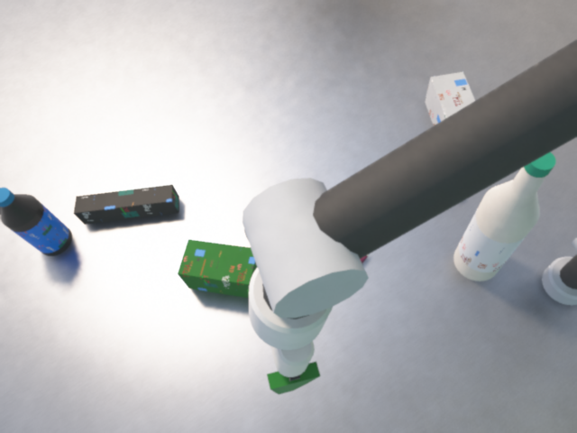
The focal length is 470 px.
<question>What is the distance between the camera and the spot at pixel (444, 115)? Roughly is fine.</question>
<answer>889 mm.</answer>
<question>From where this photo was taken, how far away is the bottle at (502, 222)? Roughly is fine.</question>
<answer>633 mm.</answer>
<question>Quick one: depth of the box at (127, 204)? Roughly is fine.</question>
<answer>883 mm.</answer>
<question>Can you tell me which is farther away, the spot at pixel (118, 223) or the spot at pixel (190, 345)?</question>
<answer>The spot at pixel (118, 223).</answer>
